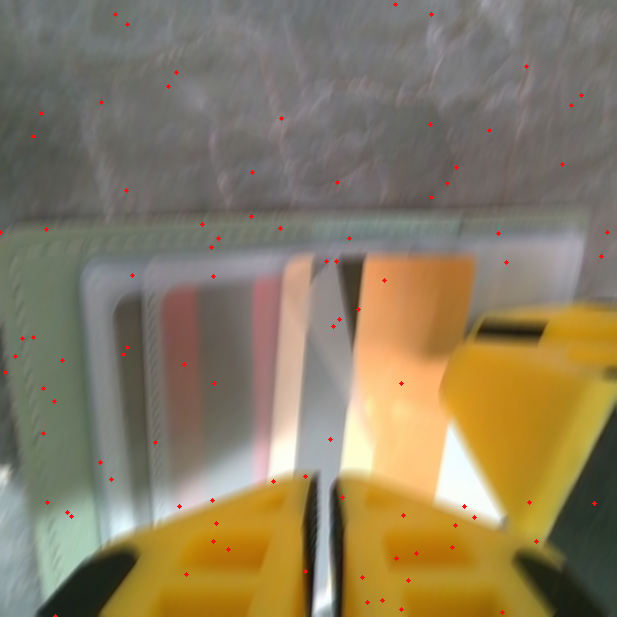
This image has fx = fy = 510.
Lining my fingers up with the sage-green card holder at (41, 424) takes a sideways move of 5.2 cm to the left.
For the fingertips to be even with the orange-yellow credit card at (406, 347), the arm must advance 4.1 cm.
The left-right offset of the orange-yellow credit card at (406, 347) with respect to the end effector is 2.1 cm to the right.
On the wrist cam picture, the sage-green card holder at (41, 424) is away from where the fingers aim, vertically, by 1.3 cm up.
